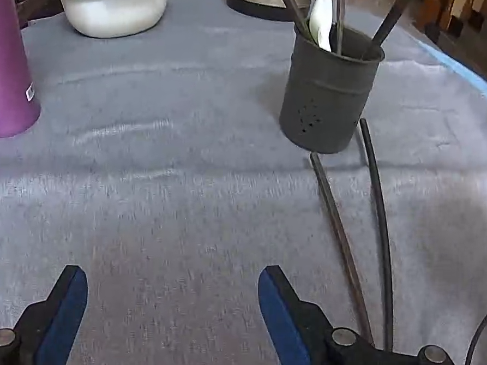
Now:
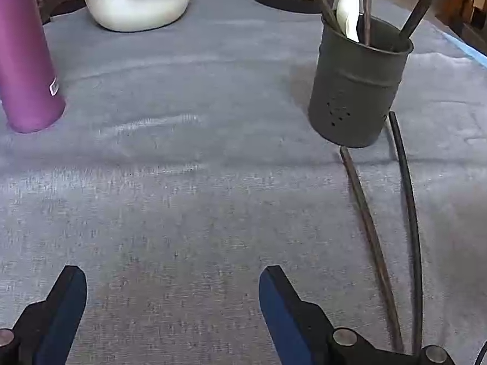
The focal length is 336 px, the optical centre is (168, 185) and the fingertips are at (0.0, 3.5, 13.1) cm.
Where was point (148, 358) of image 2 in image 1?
[123, 359]
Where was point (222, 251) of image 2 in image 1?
[194, 254]
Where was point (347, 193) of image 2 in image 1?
[317, 198]
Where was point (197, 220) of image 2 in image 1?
[170, 224]
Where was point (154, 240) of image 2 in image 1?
[127, 244]
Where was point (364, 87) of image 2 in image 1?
[334, 94]
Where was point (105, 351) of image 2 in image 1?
[82, 352]
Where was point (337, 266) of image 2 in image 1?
[308, 268]
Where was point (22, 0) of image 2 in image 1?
[1, 5]
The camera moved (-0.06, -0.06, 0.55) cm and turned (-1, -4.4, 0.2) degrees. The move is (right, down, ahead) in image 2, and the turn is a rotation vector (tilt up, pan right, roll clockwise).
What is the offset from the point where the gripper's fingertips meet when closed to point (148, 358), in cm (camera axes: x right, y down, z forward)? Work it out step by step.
In image 1: (123, 359)
Lens distortion: too large to triangulate
Estimated depth ≈ 17.4 cm
Right of the camera ≈ -1.2 cm
Down from the camera ≈ 10.0 cm
Offset = (right, down, depth) - fingertips = (-1.2, 10.0, 17.4) - (0.0, 3.5, 13.1) = (-1.2, 6.5, 4.3) cm
Would the fingertips close on that exact spot? no
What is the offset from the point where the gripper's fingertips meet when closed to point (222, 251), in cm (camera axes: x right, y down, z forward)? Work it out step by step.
In image 1: (194, 254)
Lens distortion: small
Corrected for the turn = (194, 254) rotated by (1, 4.4, -0.2) degrees = (220, 248)
Parallax in y = 248 - 251 = -3 px, too small to triangulate
Estimated depth ≈ 21.5 cm
Right of the camera ≈ 3.5 cm
Down from the camera ≈ 4.4 cm
Offset = (right, down, depth) - fingertips = (3.5, 4.4, 21.5) - (0.0, 3.5, 13.1) = (3.5, 0.9, 8.4) cm
Would the fingertips close on that exact spot? no
